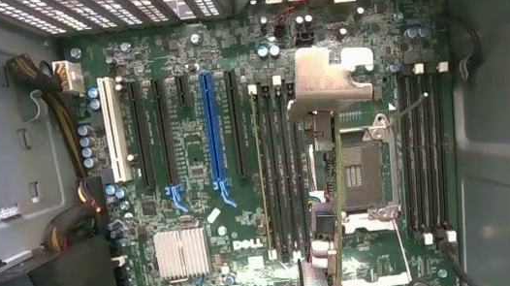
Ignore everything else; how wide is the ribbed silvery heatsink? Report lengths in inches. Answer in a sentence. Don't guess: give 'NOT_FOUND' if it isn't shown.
It measures about 1.8 inches.
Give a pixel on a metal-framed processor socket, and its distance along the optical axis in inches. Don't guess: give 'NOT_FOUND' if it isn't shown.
(361, 174), 13.2 inches
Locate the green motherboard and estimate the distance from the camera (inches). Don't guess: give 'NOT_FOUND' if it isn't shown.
(201, 204), 13.2 inches
